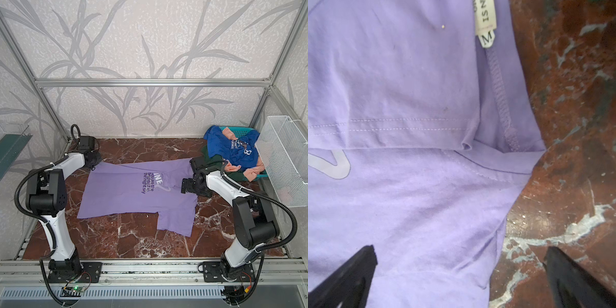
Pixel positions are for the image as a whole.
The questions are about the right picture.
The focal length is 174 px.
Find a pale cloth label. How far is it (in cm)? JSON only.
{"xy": [486, 24], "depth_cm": 11.6}
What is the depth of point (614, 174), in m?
0.123
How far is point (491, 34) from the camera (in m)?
0.117
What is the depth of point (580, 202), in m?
0.131
